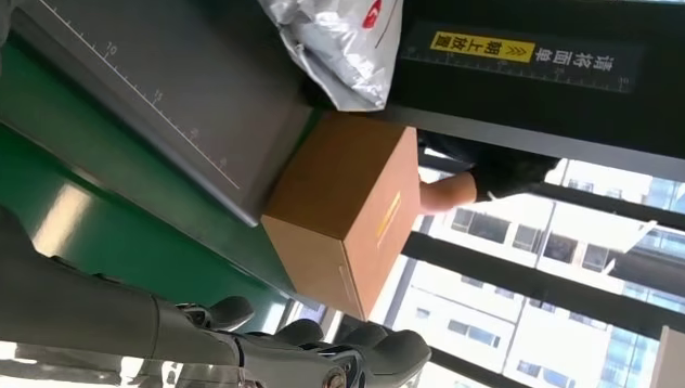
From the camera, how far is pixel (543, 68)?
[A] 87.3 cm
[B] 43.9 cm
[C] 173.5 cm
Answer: B
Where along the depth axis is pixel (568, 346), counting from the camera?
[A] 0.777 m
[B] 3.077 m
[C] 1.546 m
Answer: B
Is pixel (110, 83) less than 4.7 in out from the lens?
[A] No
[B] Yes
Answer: A
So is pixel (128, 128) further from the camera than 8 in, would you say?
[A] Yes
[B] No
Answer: A
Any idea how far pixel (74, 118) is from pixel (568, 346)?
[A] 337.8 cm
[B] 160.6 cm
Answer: A
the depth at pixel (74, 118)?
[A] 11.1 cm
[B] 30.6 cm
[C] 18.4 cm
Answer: B
